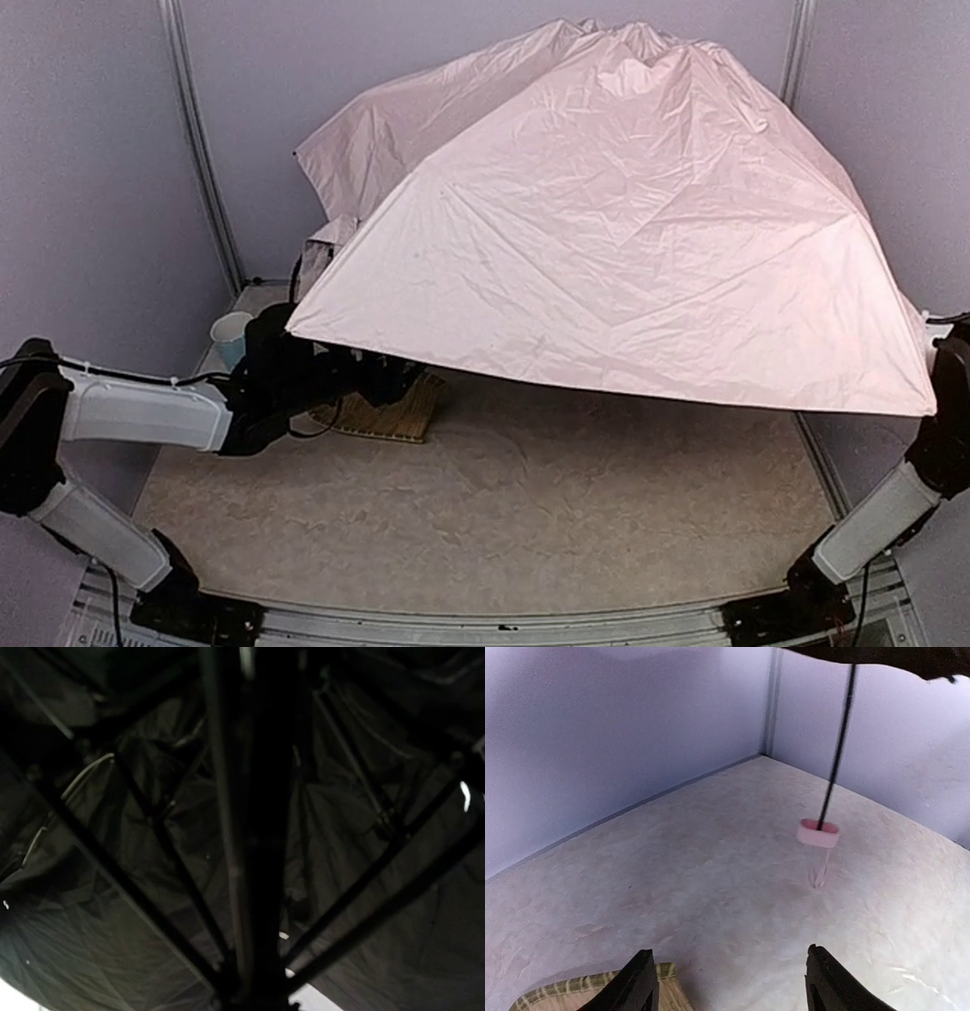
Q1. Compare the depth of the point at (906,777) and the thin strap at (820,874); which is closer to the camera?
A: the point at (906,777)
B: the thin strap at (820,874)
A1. B

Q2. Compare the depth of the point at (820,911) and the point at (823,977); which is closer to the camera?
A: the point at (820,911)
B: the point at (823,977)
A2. B

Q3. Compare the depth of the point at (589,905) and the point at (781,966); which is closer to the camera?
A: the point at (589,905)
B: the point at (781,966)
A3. B

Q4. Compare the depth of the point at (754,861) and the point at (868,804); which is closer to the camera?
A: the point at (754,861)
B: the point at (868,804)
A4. A

